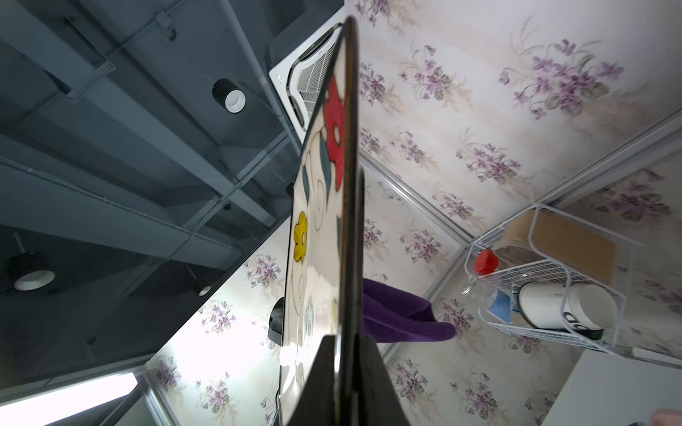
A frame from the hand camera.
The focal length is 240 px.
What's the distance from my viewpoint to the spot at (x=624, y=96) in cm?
30.5

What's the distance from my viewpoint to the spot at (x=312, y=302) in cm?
13.3

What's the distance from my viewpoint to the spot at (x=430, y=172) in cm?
72.0

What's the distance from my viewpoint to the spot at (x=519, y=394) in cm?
68.6

